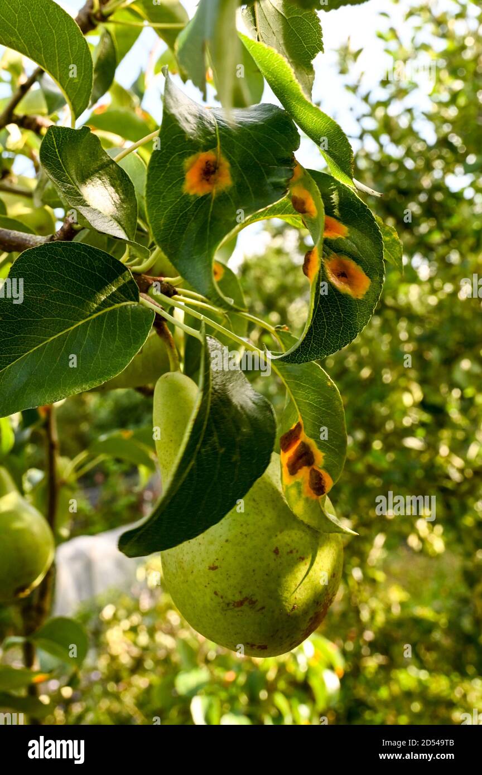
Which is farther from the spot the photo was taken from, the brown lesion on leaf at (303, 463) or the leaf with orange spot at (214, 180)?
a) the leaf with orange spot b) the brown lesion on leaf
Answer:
b) the brown lesion on leaf
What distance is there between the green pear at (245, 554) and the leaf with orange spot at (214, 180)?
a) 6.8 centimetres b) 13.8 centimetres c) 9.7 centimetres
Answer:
b) 13.8 centimetres
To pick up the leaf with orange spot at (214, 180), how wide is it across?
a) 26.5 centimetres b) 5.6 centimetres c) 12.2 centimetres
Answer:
b) 5.6 centimetres
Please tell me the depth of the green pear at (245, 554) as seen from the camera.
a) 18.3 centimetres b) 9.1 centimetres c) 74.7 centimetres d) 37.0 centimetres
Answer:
d) 37.0 centimetres
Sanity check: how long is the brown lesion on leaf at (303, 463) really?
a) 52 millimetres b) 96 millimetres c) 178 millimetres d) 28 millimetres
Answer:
d) 28 millimetres
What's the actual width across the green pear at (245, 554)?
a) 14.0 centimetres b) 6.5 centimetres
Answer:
b) 6.5 centimetres
